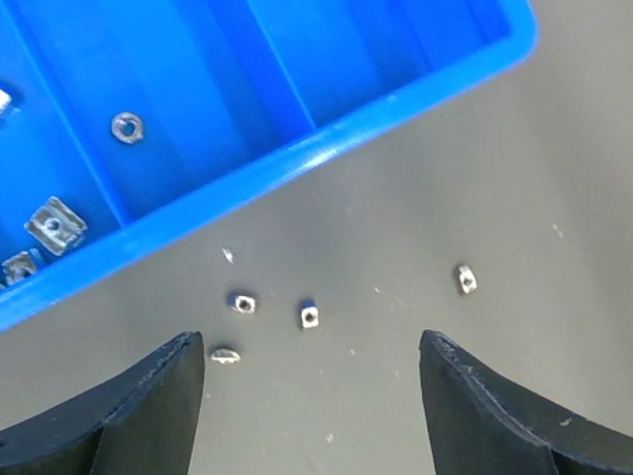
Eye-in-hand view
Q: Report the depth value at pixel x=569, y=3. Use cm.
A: 31 cm.
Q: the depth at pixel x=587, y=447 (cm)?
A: 7 cm.
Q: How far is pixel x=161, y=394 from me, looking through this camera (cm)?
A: 11 cm.
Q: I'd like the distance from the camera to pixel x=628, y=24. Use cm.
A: 32 cm.
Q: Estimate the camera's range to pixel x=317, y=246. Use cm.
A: 28 cm.
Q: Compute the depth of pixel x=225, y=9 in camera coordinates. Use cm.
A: 25 cm.
